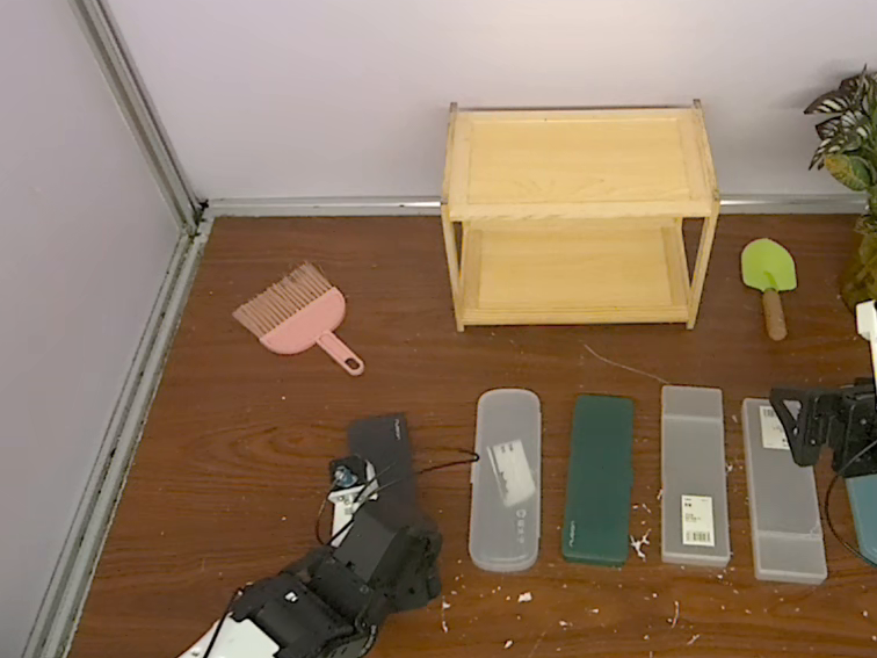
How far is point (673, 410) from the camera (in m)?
1.001
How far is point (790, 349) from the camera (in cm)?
106.9
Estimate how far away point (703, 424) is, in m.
0.986
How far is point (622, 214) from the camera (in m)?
0.936
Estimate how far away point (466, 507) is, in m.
0.924
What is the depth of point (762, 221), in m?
1.236
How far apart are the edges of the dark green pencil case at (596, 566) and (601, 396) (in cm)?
19.9
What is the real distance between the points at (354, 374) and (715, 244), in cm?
47.2
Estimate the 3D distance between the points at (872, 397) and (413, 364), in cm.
58.1
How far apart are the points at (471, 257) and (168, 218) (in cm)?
46.8
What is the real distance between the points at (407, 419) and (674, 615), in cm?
37.6
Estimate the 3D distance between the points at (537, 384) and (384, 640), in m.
0.338
